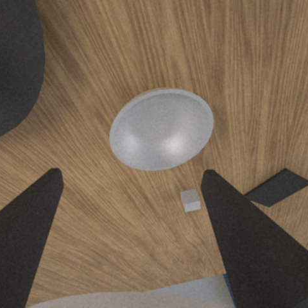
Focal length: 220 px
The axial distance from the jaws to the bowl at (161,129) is 8.4 cm.
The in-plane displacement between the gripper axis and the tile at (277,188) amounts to 19.5 cm right and 11.5 cm down.
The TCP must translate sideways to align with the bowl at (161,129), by 2.6 cm right.
